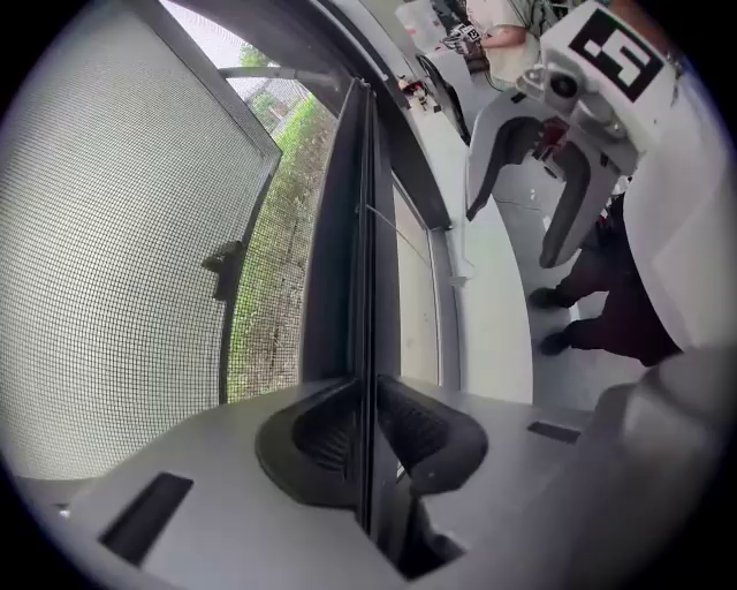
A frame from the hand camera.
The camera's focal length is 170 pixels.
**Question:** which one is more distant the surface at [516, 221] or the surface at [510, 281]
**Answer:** The surface at [516, 221].

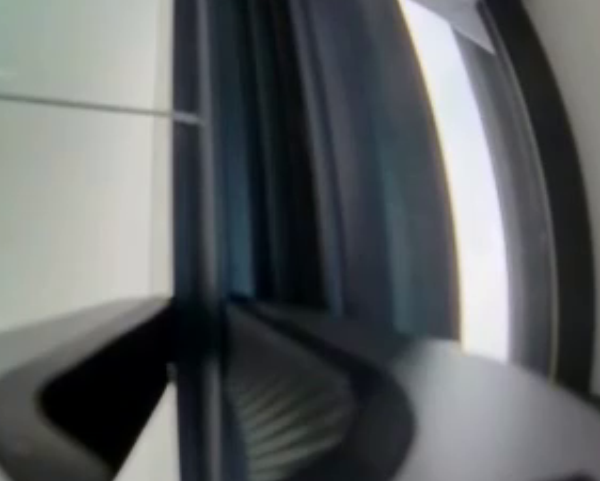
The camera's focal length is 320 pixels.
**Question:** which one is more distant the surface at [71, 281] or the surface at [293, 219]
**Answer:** The surface at [71, 281].

